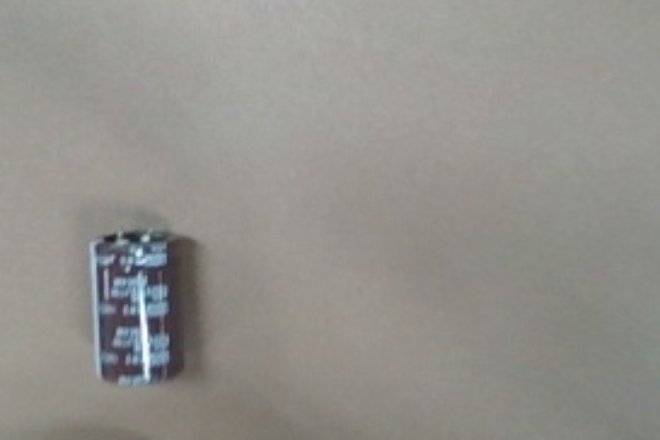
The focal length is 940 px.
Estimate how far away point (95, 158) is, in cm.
32.5
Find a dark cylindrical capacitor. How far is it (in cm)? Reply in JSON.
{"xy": [136, 308], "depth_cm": 29.8}
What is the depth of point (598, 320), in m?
0.30
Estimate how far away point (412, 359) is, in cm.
31.3
